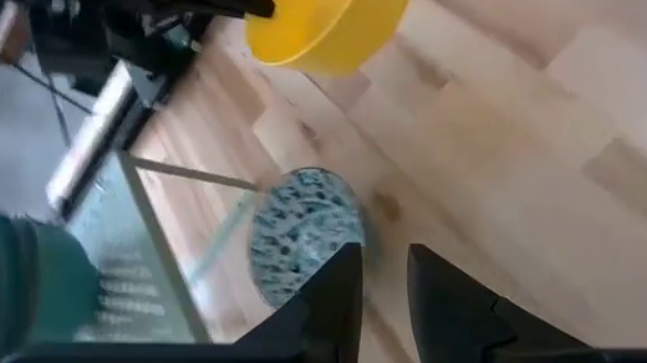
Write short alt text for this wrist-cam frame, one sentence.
A robot gripper points down at a wooden surface with a speckled round item and a yellow object on it.
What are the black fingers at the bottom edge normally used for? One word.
Gripping
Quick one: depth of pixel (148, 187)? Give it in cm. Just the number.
62.7
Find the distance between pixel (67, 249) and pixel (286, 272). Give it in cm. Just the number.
16.9
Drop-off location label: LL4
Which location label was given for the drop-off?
LL4
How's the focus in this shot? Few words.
Soft and blurry overall
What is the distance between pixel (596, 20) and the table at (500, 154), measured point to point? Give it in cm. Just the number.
11.7
